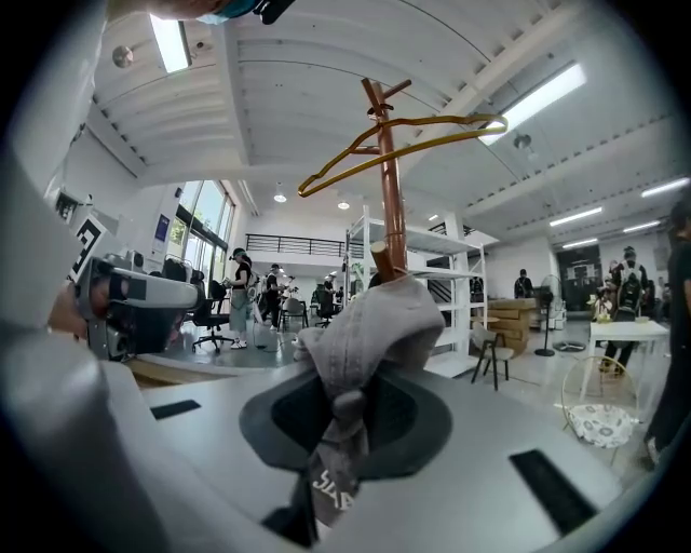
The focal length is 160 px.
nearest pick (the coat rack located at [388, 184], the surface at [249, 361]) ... The coat rack located at [388, 184]
